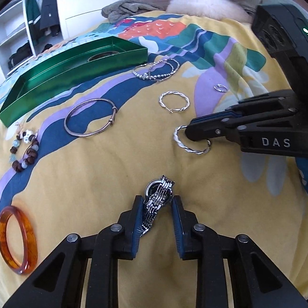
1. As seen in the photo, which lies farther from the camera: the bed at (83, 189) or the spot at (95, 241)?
The bed at (83, 189)
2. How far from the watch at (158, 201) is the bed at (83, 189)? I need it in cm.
6.5 centimeters
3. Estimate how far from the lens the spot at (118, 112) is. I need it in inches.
6.5 inches
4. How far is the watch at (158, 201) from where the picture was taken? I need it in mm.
106 millimeters
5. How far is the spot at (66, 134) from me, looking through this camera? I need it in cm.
14.4 centimeters
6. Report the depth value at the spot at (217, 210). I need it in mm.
100 millimeters
